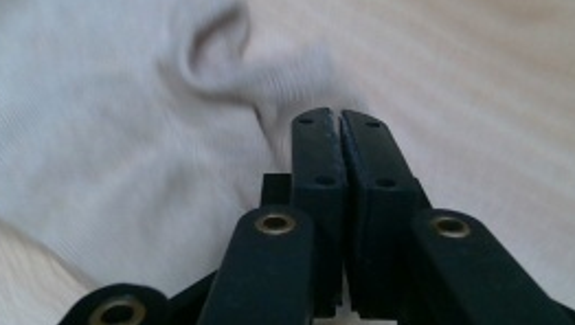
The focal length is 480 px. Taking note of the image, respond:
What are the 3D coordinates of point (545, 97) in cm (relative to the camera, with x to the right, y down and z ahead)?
(7.0, -1.8, 12.6)

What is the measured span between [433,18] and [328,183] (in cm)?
8.3

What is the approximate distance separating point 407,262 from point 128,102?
6.6 centimetres

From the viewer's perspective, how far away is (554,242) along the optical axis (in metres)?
0.110

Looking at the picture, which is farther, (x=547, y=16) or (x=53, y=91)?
(x=547, y=16)

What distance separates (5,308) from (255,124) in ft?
0.210

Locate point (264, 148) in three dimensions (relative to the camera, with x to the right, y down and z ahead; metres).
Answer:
(-0.005, -0.003, 0.099)

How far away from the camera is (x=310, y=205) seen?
7.5 cm

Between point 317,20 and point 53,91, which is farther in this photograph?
point 317,20

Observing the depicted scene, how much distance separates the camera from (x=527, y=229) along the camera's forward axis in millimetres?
111

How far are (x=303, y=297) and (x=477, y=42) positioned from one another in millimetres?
106

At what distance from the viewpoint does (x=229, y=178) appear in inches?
3.78

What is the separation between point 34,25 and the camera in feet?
0.383

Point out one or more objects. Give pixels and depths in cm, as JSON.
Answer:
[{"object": "sock", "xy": [51, 124], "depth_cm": 9.9}]

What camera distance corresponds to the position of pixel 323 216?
7.6 centimetres

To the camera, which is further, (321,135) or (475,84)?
(475,84)

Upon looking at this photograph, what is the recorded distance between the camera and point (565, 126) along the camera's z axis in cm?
12.3

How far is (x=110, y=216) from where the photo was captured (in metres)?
0.091
